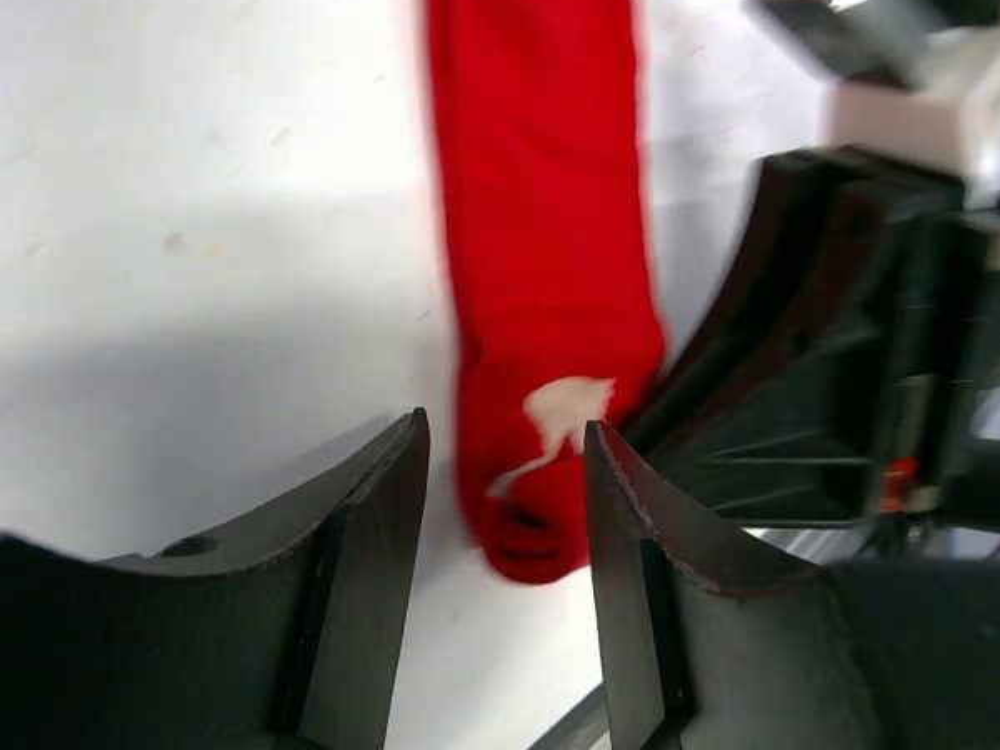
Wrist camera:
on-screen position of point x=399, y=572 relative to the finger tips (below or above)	Below.
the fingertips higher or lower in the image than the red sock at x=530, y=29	Lower.
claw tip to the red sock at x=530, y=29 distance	0.120 meters.
